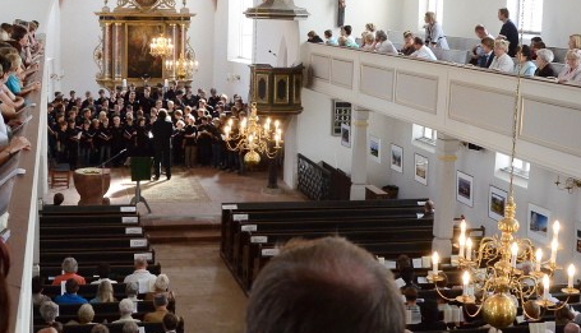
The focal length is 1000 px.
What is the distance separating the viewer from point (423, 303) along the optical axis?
446 inches

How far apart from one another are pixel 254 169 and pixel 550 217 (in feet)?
40.7

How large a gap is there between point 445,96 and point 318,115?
8243mm

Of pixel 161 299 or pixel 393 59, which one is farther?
pixel 393 59

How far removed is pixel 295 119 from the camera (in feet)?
84.1

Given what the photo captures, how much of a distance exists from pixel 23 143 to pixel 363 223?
1224 centimetres

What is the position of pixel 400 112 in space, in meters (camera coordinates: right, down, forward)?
(1.97, -0.97, 18.33)

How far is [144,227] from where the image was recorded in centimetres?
2025

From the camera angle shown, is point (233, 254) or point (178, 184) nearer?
point (233, 254)

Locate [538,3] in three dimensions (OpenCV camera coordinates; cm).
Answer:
(441, -292, 1830)

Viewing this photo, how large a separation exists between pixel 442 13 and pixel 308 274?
20748 mm

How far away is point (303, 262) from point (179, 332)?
8805 millimetres

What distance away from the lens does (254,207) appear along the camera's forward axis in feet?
59.2

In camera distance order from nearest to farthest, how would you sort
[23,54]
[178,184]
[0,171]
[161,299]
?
1. [0,171]
2. [161,299]
3. [23,54]
4. [178,184]

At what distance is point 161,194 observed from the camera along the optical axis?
2376 centimetres

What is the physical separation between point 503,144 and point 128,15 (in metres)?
18.0

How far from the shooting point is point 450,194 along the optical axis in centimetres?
1781

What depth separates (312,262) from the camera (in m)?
1.58

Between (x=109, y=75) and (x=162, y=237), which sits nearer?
(x=162, y=237)

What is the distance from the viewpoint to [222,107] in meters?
28.1

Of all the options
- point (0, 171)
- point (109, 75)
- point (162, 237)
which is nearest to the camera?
point (0, 171)

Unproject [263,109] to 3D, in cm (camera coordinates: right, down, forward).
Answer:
(-65, -138, 2409)

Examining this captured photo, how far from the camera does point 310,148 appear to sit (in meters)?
24.9
